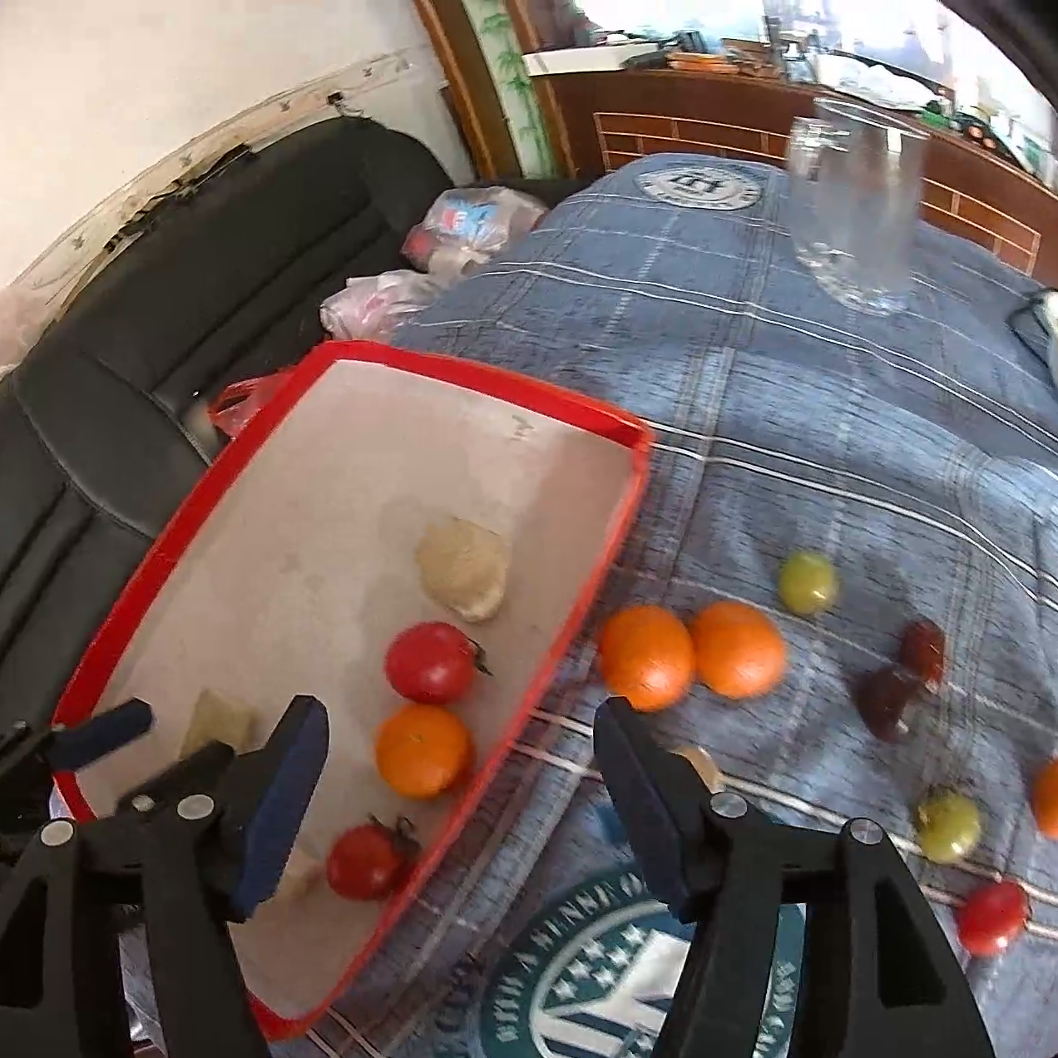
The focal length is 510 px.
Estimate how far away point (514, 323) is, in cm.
30.2
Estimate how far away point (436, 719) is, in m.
0.172
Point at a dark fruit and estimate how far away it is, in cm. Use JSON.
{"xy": [885, 696], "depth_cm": 13.0}
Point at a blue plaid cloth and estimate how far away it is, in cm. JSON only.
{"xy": [737, 335], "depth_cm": 25.5}
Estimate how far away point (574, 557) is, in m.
0.212
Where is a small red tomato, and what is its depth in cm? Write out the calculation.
Position in the image: (432, 662)
Edge pixels: (401, 695), (462, 631)
Apparent span = √((462 − 401)² + (695 − 631)²) = 88 px
Real span ≈ 3.3 cm
Depth = focal length × real span / apparent span = 510 × 3.3 / 88 = 19.1 cm
